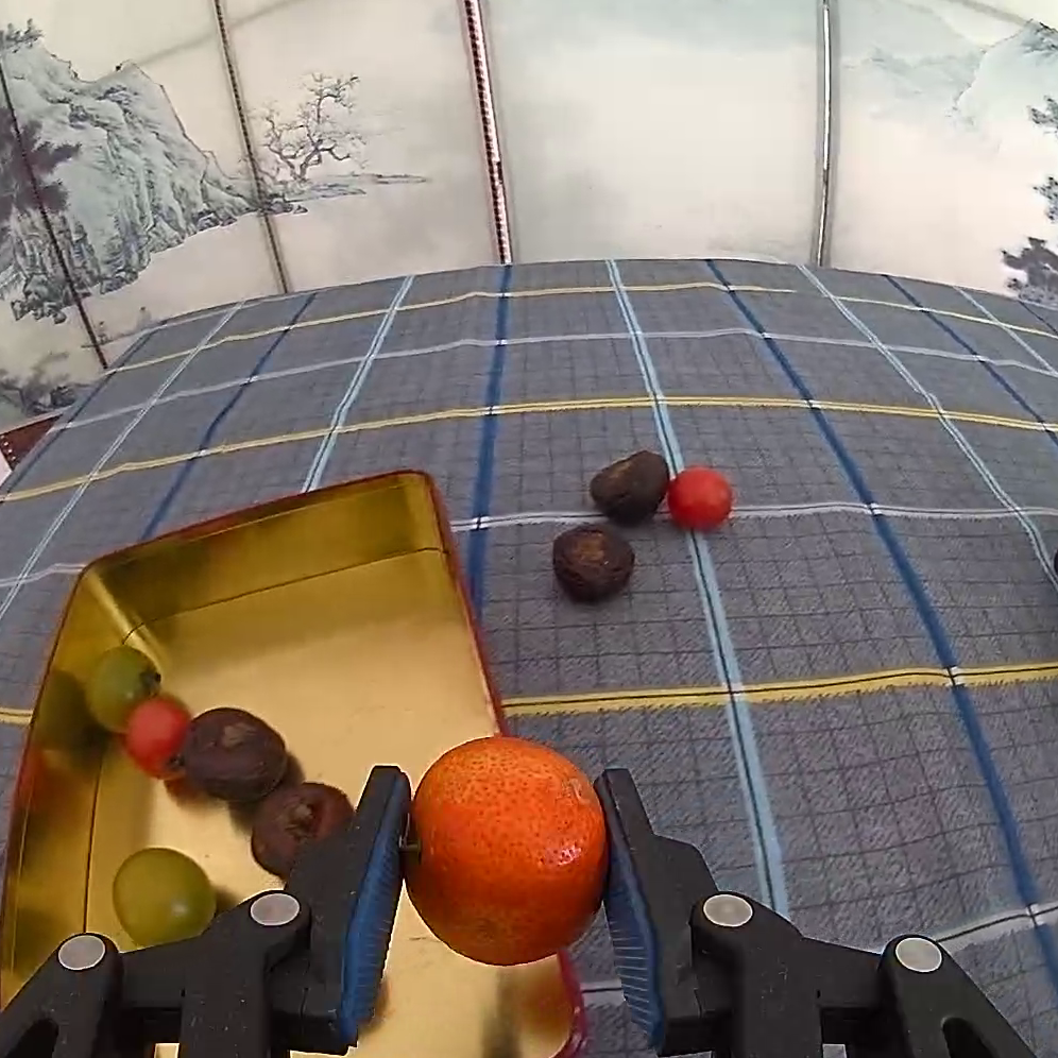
[request] Which side of the dark wrinkled fruit near (591,560) would I tap, left or right as seen in the image, to move it closer to the green fruit near (160,896)?
[reply] right
[request] If you swept your eyes up from the bottom edge of the picture, which of the red tomato near (697,497) or the green fruit near (160,896) would you come to first?
[reply] the green fruit
[request] After turning the image 90 degrees clockwise, is the red tomato near (697,497) above or below the green fruit near (160,896)?
[reply] below
[request] Would the green fruit near (160,896) need a longer hook than the red tomato near (697,497) to pull it in to the camera?
[reply] no
[request] Suppose you tipped the photo onto its side so its top edge faced right. Which of the green fruit near (160,896) or the red tomato near (697,497) would sit nearer the left edge?
[reply] the green fruit
[request] If a depth map placed the dark wrinkled fruit near (591,560) at the distance where the green fruit near (160,896) really is, would the mapped distance for the dark wrinkled fruit near (591,560) be too high or too low?
[reply] too low
